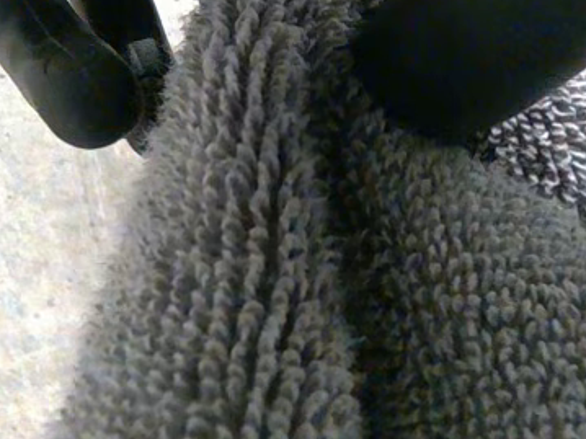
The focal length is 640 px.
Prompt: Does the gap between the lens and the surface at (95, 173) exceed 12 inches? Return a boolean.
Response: True

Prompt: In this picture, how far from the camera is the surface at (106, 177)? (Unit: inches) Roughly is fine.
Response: 27

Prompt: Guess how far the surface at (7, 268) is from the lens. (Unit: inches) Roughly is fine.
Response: 25

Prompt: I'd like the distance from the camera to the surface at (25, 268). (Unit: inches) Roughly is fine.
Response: 25

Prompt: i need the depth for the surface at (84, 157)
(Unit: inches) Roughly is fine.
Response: 26

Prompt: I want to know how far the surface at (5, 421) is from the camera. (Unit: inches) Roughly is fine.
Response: 25

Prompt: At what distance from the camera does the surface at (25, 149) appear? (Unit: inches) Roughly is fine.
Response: 26

